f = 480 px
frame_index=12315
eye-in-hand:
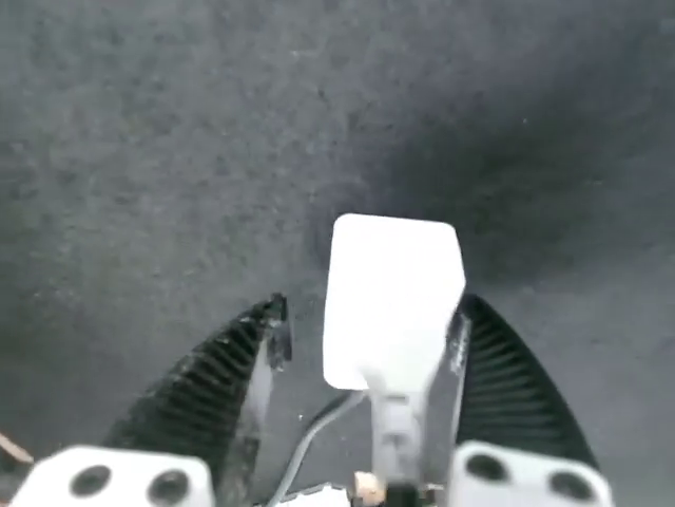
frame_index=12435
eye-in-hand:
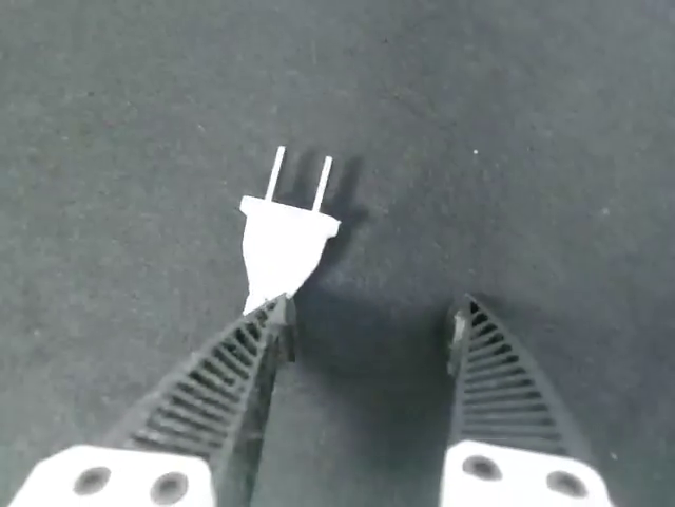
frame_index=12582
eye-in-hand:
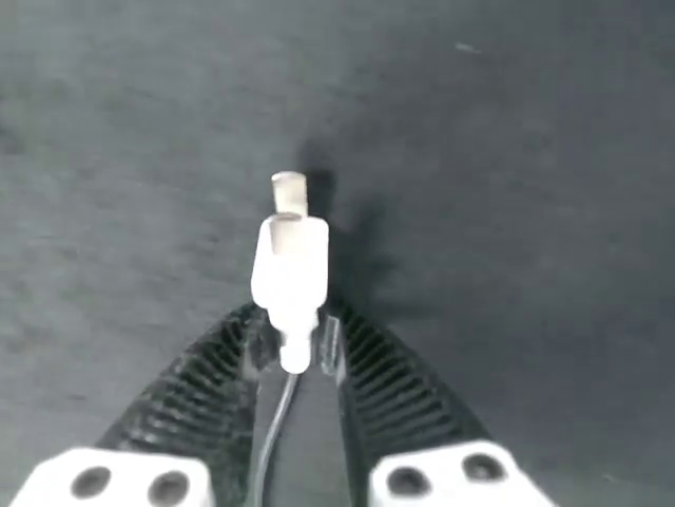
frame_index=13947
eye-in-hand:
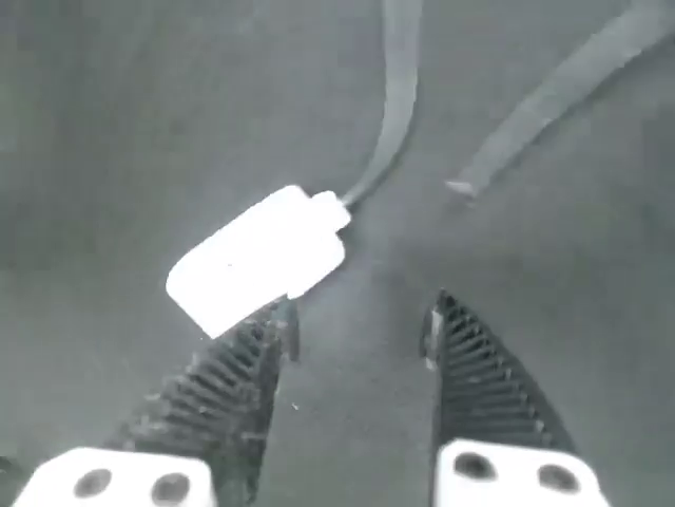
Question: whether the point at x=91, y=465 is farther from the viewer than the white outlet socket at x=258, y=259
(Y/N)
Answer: N

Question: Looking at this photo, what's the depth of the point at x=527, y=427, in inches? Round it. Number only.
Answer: 3

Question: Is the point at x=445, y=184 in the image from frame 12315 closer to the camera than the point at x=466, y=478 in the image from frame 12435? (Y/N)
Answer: N

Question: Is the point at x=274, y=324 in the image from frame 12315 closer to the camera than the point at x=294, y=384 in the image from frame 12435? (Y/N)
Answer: Y

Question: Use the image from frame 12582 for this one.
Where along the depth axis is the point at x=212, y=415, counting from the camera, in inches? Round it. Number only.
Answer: 4

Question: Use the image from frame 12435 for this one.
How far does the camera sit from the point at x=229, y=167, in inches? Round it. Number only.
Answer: 6

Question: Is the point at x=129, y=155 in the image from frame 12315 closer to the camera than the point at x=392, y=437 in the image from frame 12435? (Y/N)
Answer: Y

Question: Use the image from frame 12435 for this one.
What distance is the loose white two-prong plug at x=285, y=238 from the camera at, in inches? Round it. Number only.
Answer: 5

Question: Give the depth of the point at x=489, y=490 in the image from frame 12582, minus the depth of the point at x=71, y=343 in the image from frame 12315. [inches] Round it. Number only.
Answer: -3

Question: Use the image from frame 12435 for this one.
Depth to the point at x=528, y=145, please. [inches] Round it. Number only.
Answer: 6

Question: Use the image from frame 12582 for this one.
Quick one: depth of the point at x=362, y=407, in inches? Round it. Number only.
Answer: 4

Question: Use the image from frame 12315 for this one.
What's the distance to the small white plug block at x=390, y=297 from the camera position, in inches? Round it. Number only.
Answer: 4

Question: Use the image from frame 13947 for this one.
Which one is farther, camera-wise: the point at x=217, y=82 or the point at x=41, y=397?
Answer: point at x=41, y=397

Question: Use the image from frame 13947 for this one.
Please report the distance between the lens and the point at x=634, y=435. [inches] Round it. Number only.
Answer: 8

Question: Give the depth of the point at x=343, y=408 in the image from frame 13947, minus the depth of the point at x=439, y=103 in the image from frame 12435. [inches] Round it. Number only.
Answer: 2

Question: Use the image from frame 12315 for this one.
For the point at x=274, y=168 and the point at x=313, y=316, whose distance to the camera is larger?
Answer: point at x=313, y=316

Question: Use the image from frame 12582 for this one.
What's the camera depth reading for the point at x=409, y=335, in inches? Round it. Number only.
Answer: 6

